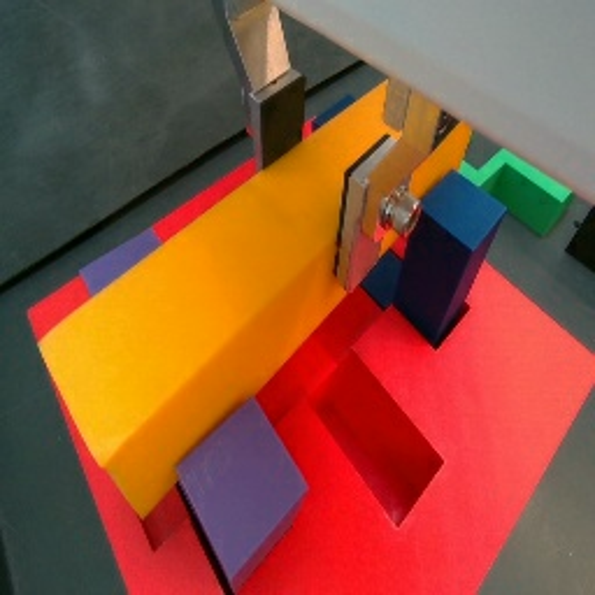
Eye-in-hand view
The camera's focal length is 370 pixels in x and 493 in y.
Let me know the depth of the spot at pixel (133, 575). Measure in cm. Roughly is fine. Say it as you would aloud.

Fifteen centimetres.

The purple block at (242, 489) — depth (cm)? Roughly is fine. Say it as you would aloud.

Eleven centimetres.

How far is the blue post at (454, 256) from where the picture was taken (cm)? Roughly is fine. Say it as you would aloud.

Sixteen centimetres.

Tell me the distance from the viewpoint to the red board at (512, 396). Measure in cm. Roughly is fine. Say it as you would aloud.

Eighteen centimetres.

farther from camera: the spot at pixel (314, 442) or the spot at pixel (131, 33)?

The spot at pixel (131, 33).

